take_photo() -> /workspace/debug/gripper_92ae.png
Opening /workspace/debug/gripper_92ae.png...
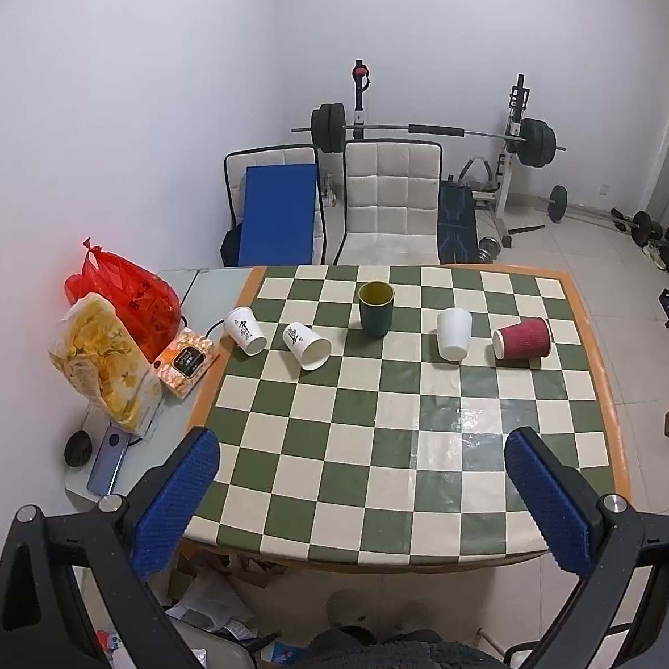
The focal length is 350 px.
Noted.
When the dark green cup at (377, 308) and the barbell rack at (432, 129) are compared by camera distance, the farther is the barbell rack.
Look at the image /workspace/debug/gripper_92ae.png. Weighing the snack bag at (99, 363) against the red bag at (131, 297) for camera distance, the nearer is the snack bag.
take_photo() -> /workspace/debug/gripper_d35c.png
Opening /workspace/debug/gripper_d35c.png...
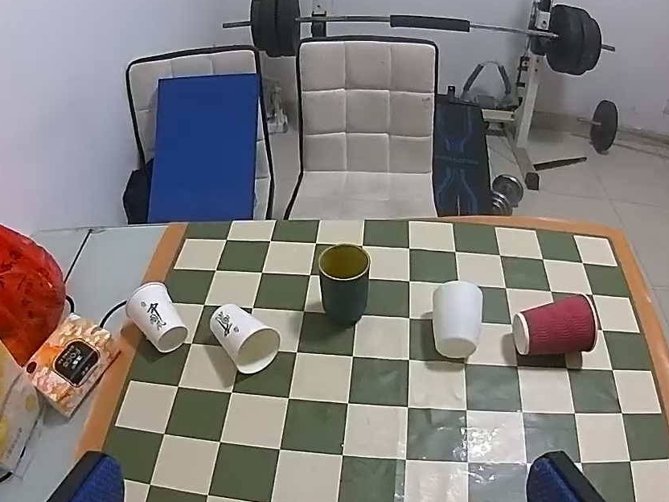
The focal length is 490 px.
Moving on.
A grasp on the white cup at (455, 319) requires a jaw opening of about 0.07 m.
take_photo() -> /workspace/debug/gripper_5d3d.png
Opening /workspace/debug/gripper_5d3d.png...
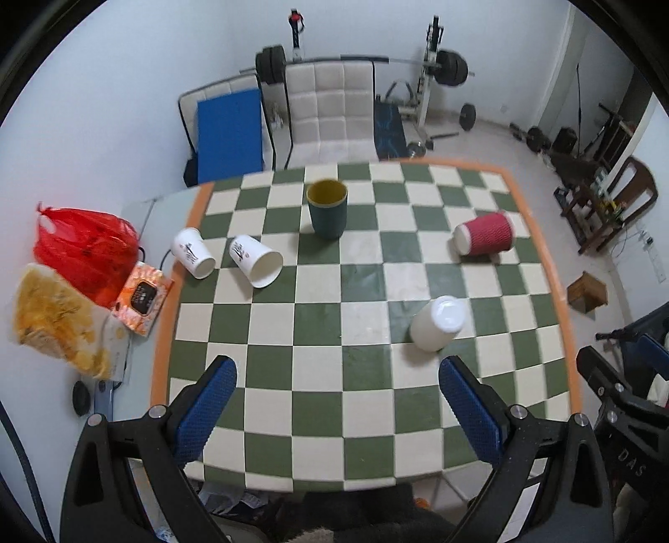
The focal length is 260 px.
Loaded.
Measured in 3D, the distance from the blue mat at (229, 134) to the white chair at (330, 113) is 0.48 m.
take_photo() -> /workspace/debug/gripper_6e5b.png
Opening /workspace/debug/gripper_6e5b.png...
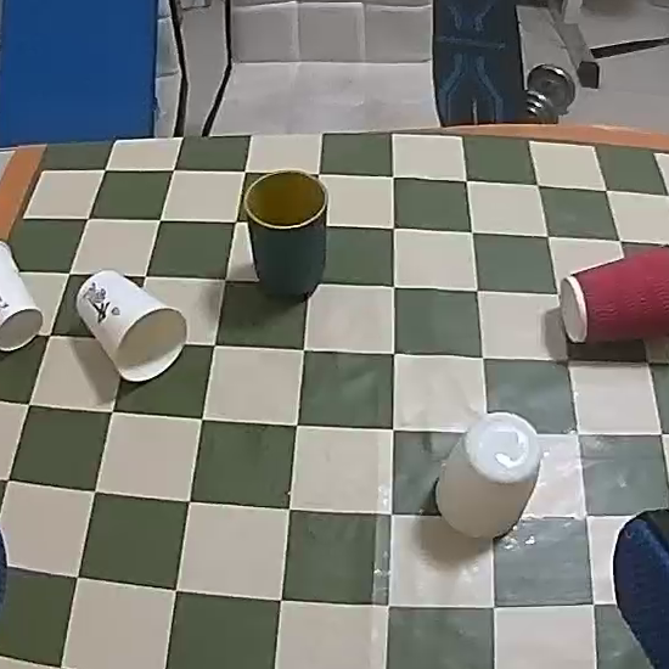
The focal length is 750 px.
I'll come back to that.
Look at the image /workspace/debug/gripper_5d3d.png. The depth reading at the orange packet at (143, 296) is 0.40 m.
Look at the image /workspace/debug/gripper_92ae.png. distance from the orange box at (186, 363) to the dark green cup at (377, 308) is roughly 0.41 m
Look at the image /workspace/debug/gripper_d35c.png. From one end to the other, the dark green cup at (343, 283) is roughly 0.13 m.
